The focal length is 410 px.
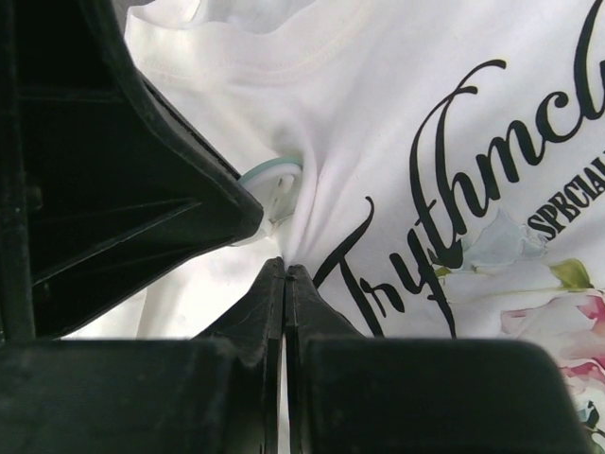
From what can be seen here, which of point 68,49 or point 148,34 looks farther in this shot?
point 148,34

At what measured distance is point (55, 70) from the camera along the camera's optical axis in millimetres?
60

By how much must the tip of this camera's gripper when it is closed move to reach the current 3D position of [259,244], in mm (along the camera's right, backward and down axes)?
(-12, -24, -10)

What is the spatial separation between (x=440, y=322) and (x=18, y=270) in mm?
135

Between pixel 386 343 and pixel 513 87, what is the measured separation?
0.484 ft

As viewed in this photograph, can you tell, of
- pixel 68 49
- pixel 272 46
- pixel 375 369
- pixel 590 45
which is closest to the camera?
pixel 375 369

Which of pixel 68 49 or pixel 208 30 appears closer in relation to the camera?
pixel 68 49

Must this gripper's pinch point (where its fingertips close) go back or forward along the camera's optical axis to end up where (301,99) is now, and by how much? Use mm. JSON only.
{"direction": "forward", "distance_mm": 25}

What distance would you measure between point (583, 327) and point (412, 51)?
118 millimetres

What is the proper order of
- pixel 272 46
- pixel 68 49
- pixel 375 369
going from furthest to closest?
pixel 272 46
pixel 68 49
pixel 375 369

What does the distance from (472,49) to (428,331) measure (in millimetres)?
108

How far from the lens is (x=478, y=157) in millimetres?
153

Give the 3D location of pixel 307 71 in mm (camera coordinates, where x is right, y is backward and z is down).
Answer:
(2, -176, -67)

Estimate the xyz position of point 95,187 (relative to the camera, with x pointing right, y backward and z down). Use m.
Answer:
(-0.044, -0.085, -0.008)

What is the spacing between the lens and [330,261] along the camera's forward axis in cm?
16.6

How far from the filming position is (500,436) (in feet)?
0.101

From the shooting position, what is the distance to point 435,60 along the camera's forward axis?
159mm

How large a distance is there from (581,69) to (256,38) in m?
0.129

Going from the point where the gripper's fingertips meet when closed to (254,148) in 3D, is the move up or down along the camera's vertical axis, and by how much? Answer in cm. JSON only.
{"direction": "up", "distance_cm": 5.2}

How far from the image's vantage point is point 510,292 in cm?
14.7

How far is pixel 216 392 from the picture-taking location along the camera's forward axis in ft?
0.112

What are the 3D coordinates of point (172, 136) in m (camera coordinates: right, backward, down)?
(-0.027, -0.084, -0.019)

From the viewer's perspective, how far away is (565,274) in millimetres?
143

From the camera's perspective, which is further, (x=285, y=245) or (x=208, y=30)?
(x=208, y=30)

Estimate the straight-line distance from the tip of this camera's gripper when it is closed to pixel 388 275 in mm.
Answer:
42

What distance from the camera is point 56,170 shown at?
0.246ft

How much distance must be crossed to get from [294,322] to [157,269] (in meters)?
0.050
